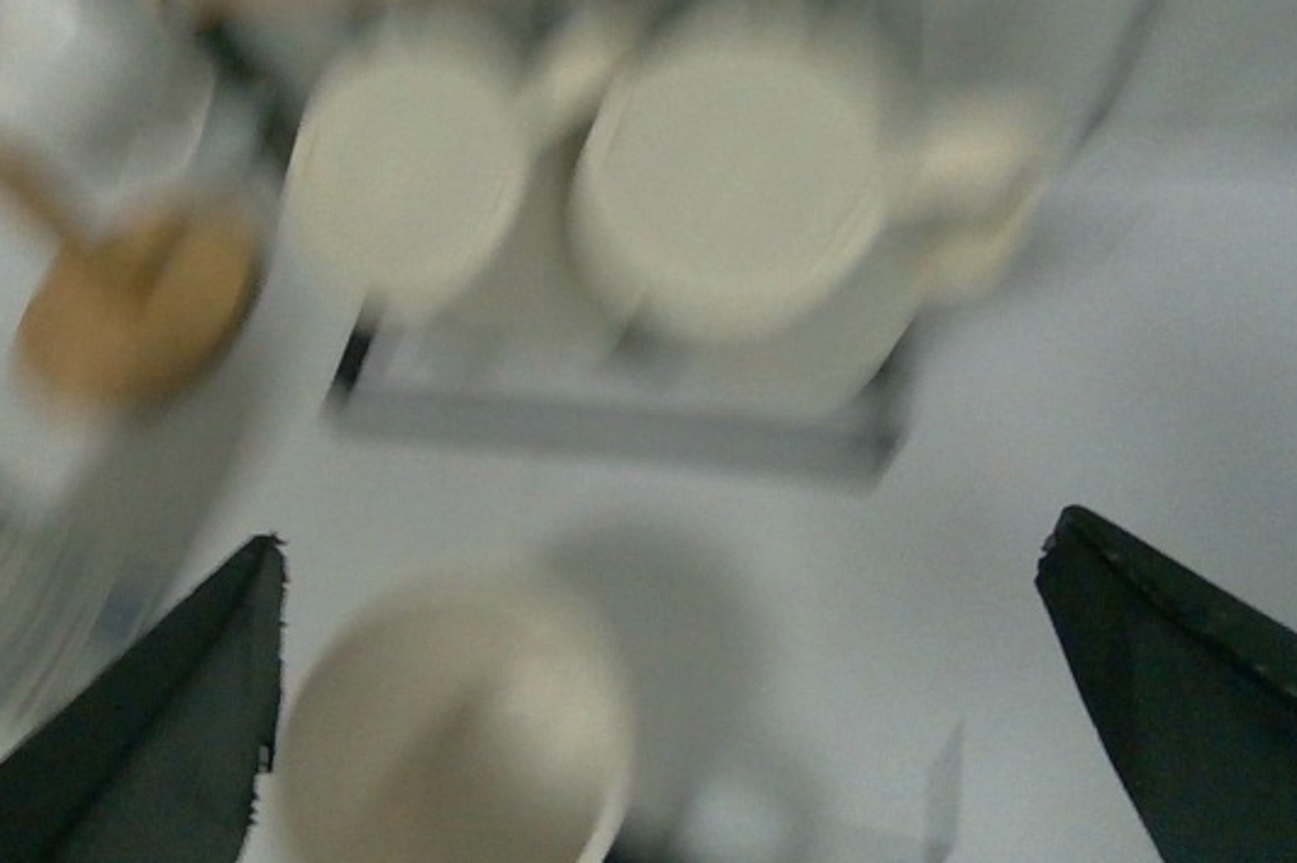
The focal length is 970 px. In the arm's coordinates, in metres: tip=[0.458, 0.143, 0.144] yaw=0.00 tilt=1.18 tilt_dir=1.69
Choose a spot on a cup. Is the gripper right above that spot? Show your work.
Cup: at (459, 732)
Spot straight below the gripper: (776, 858)
Error right in the picture ≈ -0.081 m
Error up in the picture ≈ 0.029 m
Picture right, in the arm's axes = (cos(yaw), sin(yaw)) = (cos(0.00), sin(0.00)) = (1.000, 0.000)
Picture up, in the arm's axes = (-sin(yaw), cos(yaw)) = (0.000, 1.000)
Move = error right * picture right + error up * picture up = -0.081 * (1.000, 0.000) + 0.029 * (0.000, 1.000) = (-0.081, 0.029) m
Goal = tip + move = (0.458, 0.143) + (-0.081, 0.029) = (0.377, 0.172) m
Length of the move = sqrt((-0.081)^2 + 0.029^2) = 0.086 m
Lined up (within 0.02 m)? 0.086 >= 0.02, so no
